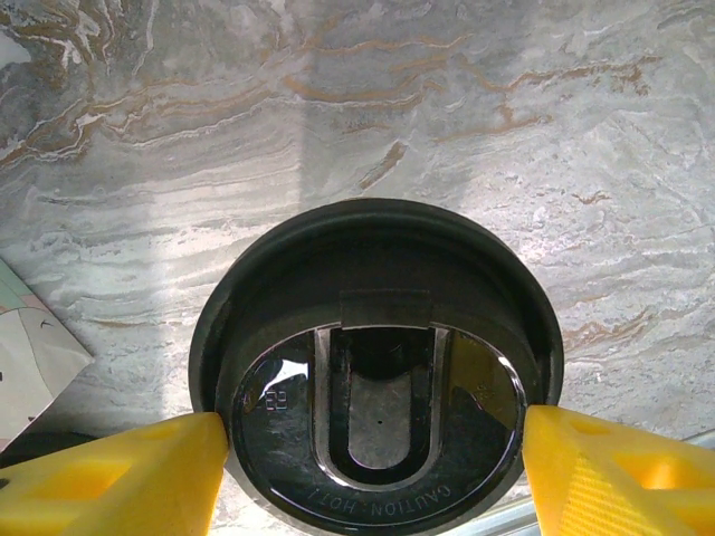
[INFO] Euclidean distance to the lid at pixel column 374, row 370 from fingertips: 1.5 cm
